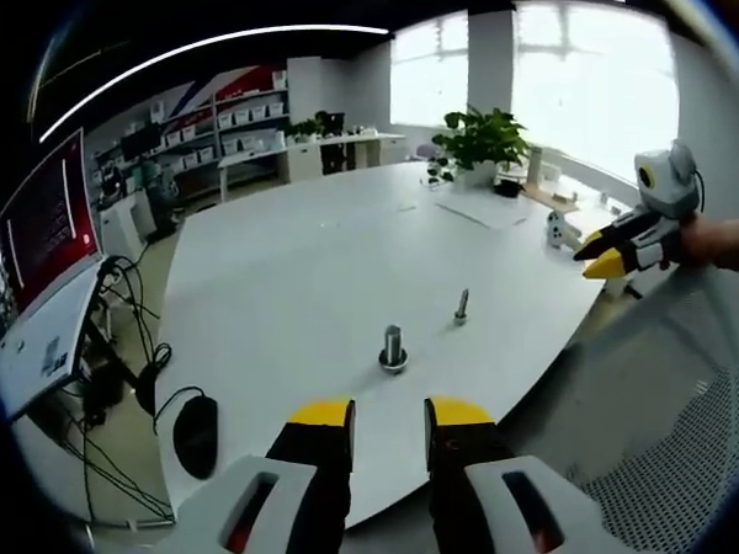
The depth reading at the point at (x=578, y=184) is 1.38 m.
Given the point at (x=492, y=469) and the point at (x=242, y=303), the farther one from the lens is the point at (x=242, y=303).
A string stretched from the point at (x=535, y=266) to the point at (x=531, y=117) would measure 2.57 m.
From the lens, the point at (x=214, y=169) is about 4.23 m away.
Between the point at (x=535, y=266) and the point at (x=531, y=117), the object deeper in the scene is the point at (x=531, y=117).
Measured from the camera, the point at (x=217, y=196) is 4.08 m away.
